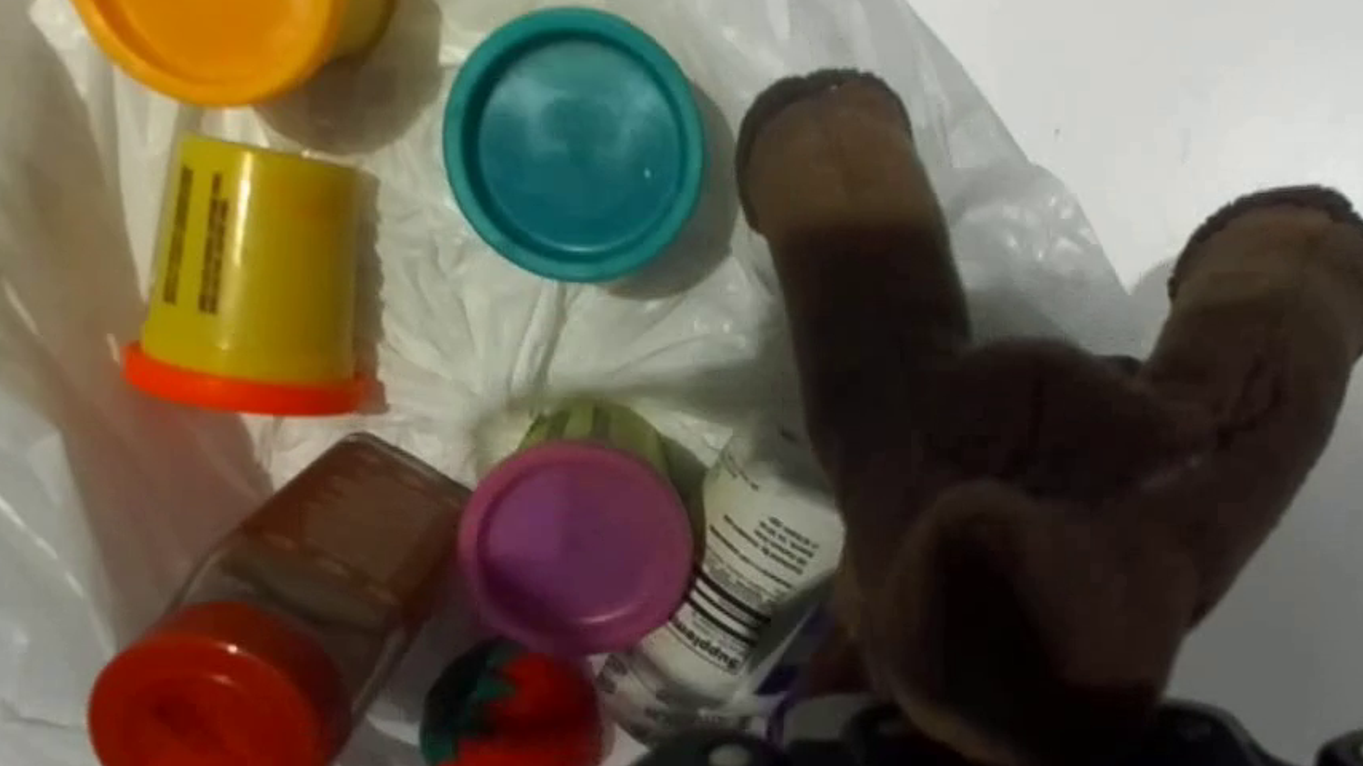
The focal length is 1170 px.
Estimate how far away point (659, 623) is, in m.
0.262
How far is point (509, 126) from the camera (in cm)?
22.9
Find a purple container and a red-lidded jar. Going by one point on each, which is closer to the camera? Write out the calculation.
Purple container: at (576, 530), depth ≈ 25.8 cm
Red-lidded jar: at (229, 698), depth ≈ 21.1 cm
Depths: 21.1 < 25.8
Closer: red-lidded jar
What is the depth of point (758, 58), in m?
0.249
